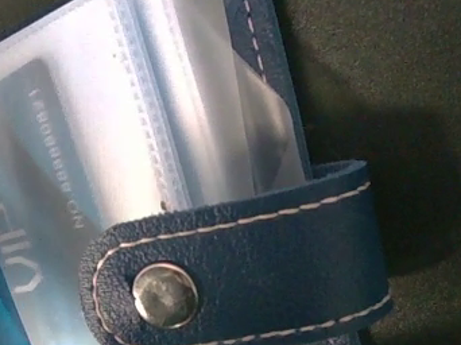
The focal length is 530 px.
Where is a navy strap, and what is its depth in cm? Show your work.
Location: (246, 263)
Edges: (82, 306), (381, 240)
Size in pixels = √((381 - 82)² + (306 - 240)²) = 306 px
True size ≈ 4.4 cm
Depth = focal length × true size / size in pixels = 530 × 4.4 / 306 = 7.6 cm
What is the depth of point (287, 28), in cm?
8.3
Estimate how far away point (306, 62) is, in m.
0.084
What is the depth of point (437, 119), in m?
0.076
